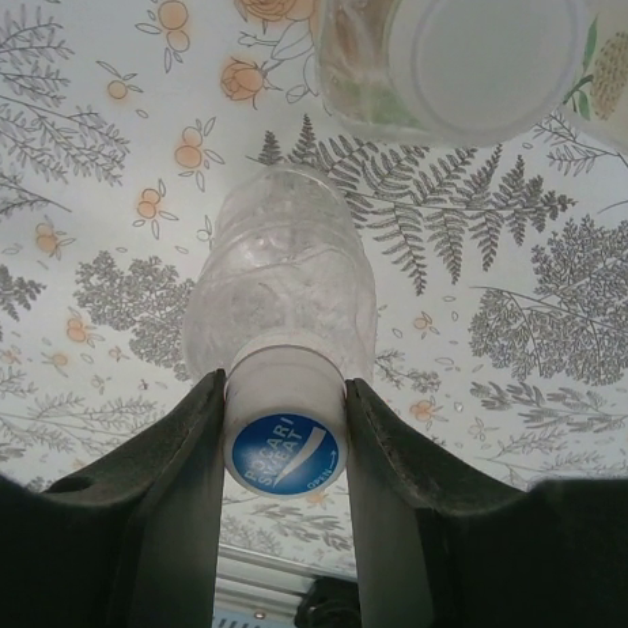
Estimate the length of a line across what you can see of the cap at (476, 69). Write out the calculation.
Physical size ≈ 3.2 cm
Opposite edges: (389, 69), (575, 69)
Size in pixels = 575 - 389 = 186 px
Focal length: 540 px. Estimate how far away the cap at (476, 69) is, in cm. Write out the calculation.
Depth = focal length × physical size / size in pixels = 540 × 3.2 / 186 = 9.3 cm
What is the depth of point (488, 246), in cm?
28.1
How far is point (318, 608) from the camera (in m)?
0.459
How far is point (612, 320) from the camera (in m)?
0.302
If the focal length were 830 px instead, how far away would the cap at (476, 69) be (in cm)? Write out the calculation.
Depth = focal length × physical size / size in pixels = 830 × 3.2 / 186 = 14.3 cm
